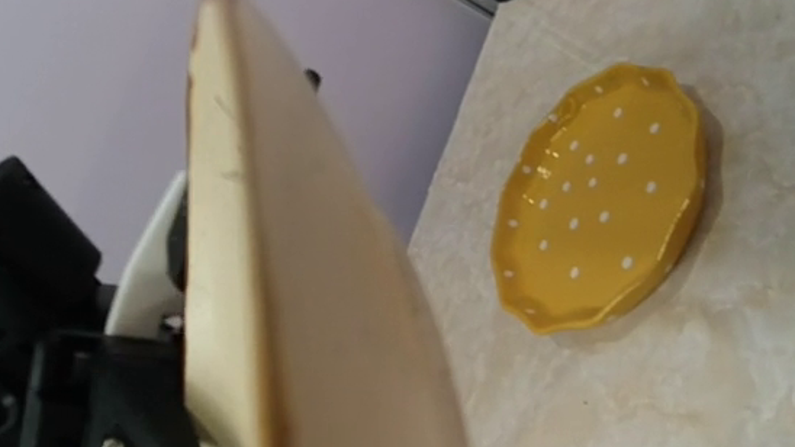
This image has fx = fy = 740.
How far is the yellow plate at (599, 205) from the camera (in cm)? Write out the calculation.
True size ≈ 19.0 cm
Opposite edges: (537, 331), (667, 71)
Apparent size = √((667 − 537)² + (331 − 71)²) = 291 px
Distance = focal length × true size / apparent size = 740 × 19.0 / 291 = 48.3 cm
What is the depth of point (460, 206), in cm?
68.4
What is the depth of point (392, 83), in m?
0.789
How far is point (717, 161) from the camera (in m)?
0.426
